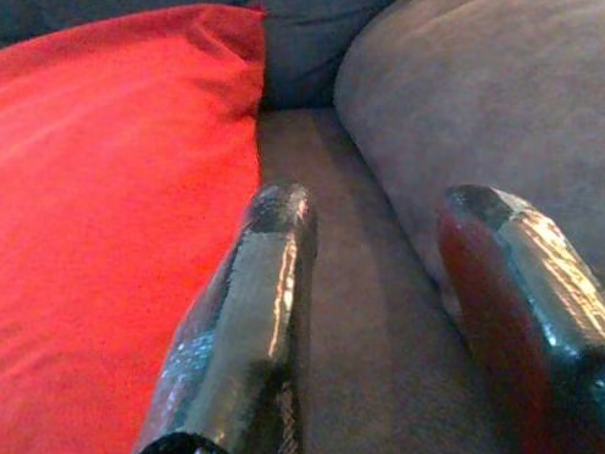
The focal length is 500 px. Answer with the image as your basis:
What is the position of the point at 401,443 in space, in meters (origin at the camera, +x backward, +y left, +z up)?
(-0.226, -0.045, -0.098)

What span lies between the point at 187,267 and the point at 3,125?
0.185 metres

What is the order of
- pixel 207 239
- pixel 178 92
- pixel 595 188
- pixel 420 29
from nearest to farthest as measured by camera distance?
pixel 595 188 < pixel 207 239 < pixel 178 92 < pixel 420 29

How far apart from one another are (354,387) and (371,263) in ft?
0.286

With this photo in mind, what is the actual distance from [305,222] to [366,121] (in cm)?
35.6

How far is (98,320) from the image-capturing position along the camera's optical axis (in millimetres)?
200

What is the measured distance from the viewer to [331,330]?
26.8cm

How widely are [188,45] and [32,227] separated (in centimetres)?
27.8

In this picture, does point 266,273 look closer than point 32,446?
Yes

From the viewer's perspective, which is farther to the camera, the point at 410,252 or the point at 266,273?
the point at 410,252

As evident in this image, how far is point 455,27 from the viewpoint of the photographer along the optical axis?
15.21 inches

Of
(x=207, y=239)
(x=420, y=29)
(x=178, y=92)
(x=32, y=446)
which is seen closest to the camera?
(x=32, y=446)

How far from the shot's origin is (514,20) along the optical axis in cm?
34.4

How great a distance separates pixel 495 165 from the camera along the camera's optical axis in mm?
258

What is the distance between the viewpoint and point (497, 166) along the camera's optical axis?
0.841 feet

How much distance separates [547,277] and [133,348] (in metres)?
0.168

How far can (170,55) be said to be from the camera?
16.69 inches

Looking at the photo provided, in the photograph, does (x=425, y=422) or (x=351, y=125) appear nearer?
(x=425, y=422)

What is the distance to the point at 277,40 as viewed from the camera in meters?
0.529

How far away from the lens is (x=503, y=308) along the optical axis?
0.071 metres

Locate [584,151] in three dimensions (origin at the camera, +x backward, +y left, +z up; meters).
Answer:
(-0.219, -0.131, 0.035)

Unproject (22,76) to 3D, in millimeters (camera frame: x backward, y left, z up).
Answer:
(-401, 229, 124)
